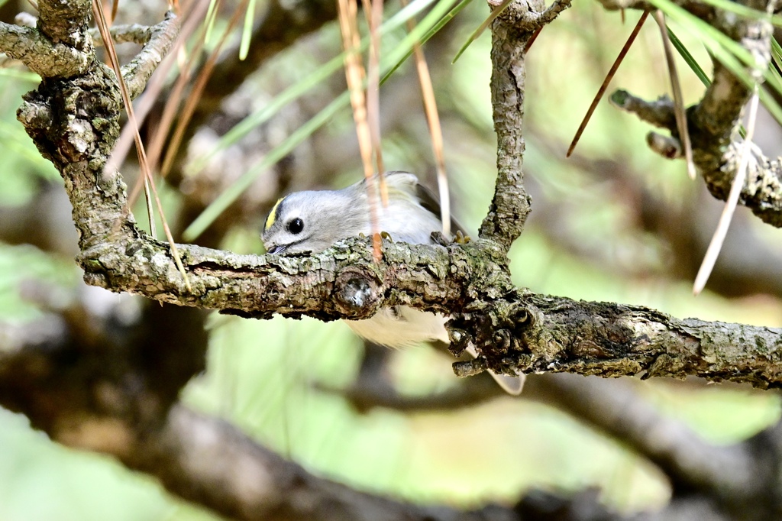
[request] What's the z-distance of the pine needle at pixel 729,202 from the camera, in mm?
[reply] Its depth is about 273 millimetres.
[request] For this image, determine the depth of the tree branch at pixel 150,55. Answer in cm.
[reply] Estimated at 31.5 centimetres.
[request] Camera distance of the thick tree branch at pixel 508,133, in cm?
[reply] The depth is 33.7 centimetres.
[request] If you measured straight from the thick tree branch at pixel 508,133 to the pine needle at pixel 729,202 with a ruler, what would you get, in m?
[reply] roughly 0.083 metres
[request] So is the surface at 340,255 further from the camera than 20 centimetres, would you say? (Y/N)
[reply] Y
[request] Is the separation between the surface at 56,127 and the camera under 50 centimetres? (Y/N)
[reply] Y
